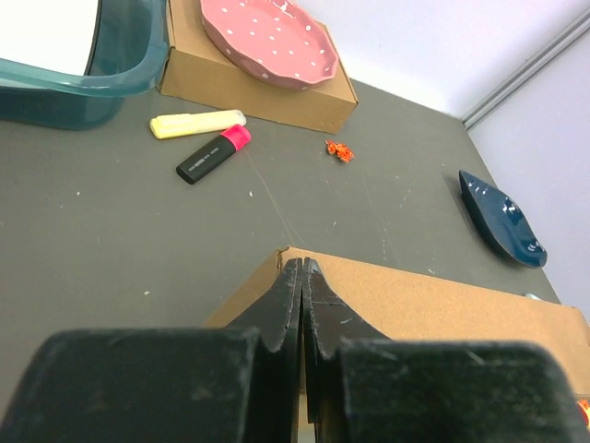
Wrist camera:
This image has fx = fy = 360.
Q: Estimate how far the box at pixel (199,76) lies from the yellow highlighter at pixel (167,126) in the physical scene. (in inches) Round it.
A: 3 in or so.
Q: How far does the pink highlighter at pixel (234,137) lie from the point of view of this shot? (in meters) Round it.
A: I'd say 0.41 m.
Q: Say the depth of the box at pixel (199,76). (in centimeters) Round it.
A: It's roughly 41 cm from the lens.
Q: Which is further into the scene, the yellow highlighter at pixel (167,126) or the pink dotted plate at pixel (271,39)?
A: That's the pink dotted plate.
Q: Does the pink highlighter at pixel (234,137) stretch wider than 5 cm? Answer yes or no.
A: no
